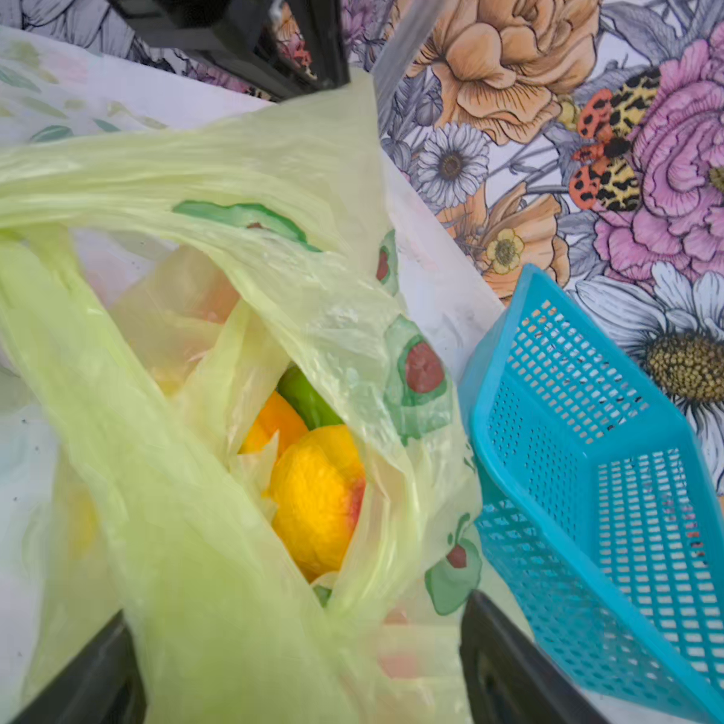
Getting the TCP in line with the thin translucent yellow-green plastic bag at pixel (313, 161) takes 0.5 centimeters right and 8.9 centimeters up.
The range from the camera to the thin translucent yellow-green plastic bag is 17.1 centimeters.
Laterally, the round yellow-orange fruit at pixel (317, 476) lies away from the gripper tips by 0.6 centimeters right.
